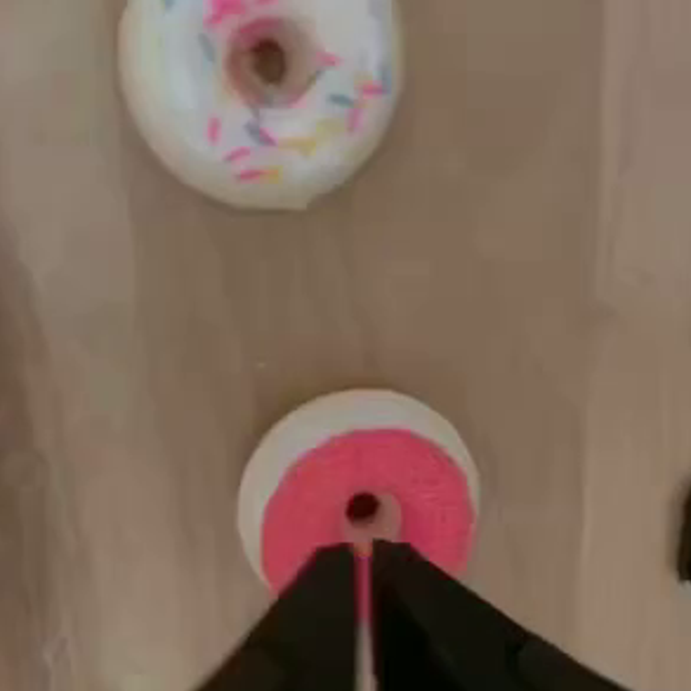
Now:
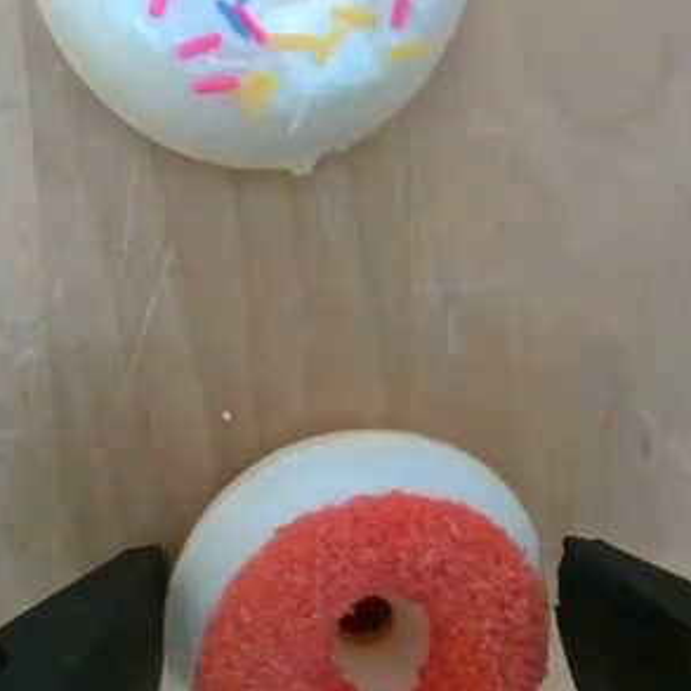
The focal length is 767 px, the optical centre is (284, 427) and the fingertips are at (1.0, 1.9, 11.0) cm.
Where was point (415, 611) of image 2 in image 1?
[392, 500]
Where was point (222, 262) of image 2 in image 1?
[254, 267]
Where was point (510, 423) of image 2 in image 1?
[446, 370]
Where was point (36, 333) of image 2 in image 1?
[135, 318]
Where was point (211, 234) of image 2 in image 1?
[245, 250]
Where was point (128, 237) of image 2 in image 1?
[193, 256]
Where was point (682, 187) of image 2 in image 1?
[554, 202]
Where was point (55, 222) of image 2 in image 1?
[145, 248]
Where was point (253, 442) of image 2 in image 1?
[279, 384]
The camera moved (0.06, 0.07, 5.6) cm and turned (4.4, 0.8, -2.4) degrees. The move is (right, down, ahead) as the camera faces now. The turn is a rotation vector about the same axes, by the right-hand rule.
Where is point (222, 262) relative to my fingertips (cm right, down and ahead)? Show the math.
In image 1: (254, 267)
Lens distortion: small
With the camera's turn undone = (254, 267) rotated by (-4.4, -0.8, 2.4) degrees = (249, 326)
Shift in y = 326 - 262 = 64 px
Pixels from centre = 326 - 427 = -101 px
Depth = (focal length · move down - pixels from centre · move ahead) / shift = (767 · 0.07 - (-101) · 5.6) / 64 = (53.69 - (-565.6)) / 64 = 619.29 / 64 = 9.7 cm
Right of the camera = (x - centre x) · depth / focal length = (222 - 284) · 9.7 / 767 = -0.8 cm
Down from the camera = (y - centre y) · depth / focal length = (262 - 427) · 9.7 / 767 = -2.1 cm
From the fingertips = (right, down, depth) - fingertips = (-0.8, -2.1, 9.7) - (1.0, 1.9, 11.0) = (-1.8, -4.0, -1.3) cm
If I closed now, would that point be between the fingertips? no
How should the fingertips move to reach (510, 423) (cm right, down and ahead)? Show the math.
In image 1: (446, 370)
Lens distortion: small
With the camera's turn undone = (446, 370) rotated by (-4.4, -0.8, 2.4) degrees = (435, 436)
Shift in x = 435 - 510 = -75 px
Pixels from centre = 435 - 284 = 151 px
Depth = (focal length · move right - pixels from centre · move ahead) / shift = (767 · 0.06 - 151 · 5.6) / (-75) = (46.02 - 845.6) / (-75) = -799.58 / (-75) = 10.7 cm
Right of the camera = (x - centre x) · depth / focal length = (510 - 284) · 10.7 / 767 = 3.2 cm
Down from the camera = (y - centre y) · depth / focal length = (423 - 427) · 10.7 / 767 = -0.1 cm
From the fingertips = (right, down, depth) - fingertips = (3.2, -0.1, 10.7) - (1.0, 1.9, 11.0) = (2.2, -2.0, -0.3) cm
If I closed now, would that point be between the fingertips? no
